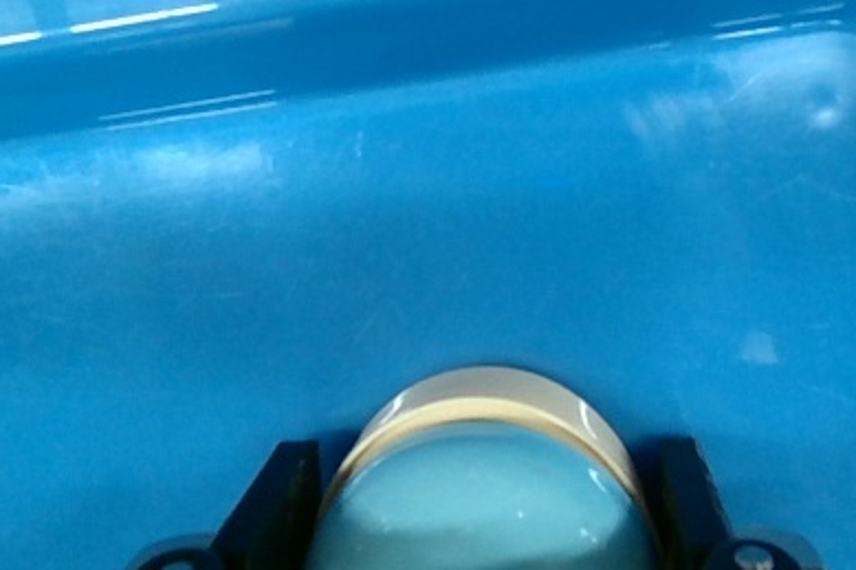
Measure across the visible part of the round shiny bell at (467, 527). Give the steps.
Real span ≈ 5.2 cm
Opposite edges: (317, 527), (654, 527)
Apparent span = 654 − 317 = 337 px
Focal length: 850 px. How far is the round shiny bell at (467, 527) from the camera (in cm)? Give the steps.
Depth = focal length × real span / apparent span = 850 × 5.2 / 337 = 13.1 cm
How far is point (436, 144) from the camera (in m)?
0.155
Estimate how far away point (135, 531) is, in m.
0.161
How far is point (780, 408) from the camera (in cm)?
15.3
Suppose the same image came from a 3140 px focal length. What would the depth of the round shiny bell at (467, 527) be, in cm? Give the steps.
Depth = focal length × real span / apparent span = 3140 × 5.2 / 337 = 48.5 cm
